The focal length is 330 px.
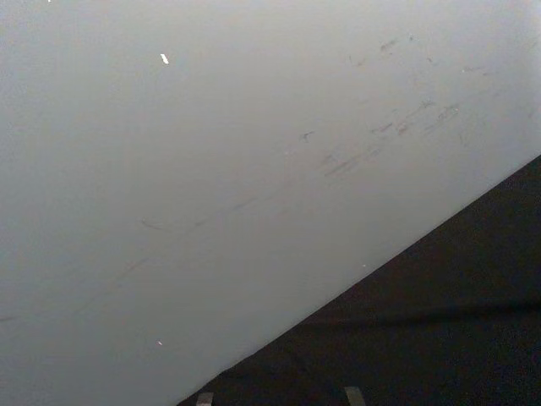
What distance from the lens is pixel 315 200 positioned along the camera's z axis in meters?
0.411

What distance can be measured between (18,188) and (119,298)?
143 mm

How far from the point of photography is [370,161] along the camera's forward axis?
43.4cm

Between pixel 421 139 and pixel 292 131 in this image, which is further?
pixel 421 139

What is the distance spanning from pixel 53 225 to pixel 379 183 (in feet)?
1.239

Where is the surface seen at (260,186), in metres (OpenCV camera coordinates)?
(-0.013, -0.013, 0.387)

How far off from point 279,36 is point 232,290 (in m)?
0.297

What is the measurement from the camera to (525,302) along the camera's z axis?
11.85 inches

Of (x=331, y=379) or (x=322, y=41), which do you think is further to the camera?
(x=322, y=41)

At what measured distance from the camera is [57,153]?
0.317m

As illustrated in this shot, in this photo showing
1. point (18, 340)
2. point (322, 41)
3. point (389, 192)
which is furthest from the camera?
point (389, 192)

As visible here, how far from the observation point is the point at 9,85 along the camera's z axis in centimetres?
30.1

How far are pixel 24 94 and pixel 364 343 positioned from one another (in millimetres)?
393

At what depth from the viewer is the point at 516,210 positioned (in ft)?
1.253

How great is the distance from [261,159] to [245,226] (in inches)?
3.11

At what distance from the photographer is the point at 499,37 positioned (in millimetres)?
495

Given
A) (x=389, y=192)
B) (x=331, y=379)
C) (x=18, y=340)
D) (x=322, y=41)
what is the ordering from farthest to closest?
1. (x=389, y=192)
2. (x=322, y=41)
3. (x=18, y=340)
4. (x=331, y=379)

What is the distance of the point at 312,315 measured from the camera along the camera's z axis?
0.381 meters

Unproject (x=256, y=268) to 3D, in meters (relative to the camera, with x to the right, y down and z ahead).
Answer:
(-0.018, 0.083, 0.392)

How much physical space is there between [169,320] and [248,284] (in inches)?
3.70

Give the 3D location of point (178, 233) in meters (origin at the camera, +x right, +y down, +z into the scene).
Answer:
(-0.101, 0.038, 0.360)

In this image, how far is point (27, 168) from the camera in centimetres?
31.0

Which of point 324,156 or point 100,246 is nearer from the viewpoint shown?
point 100,246
